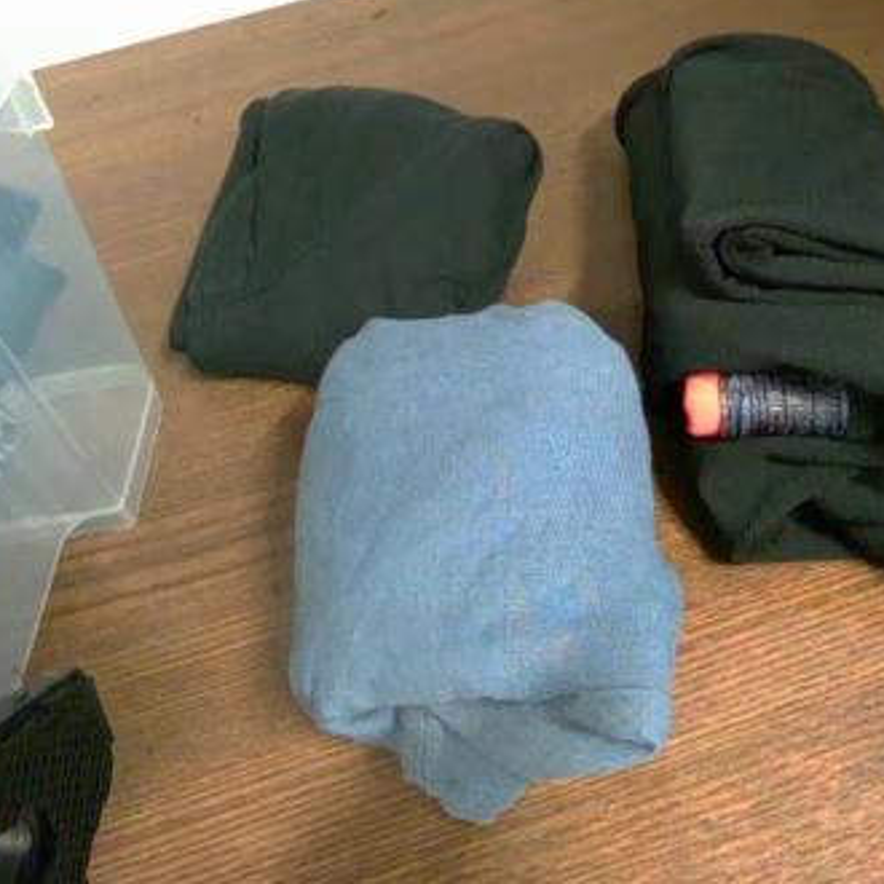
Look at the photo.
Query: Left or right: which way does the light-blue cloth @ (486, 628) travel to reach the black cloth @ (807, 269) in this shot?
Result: Right
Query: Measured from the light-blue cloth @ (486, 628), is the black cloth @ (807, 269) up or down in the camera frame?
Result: Up
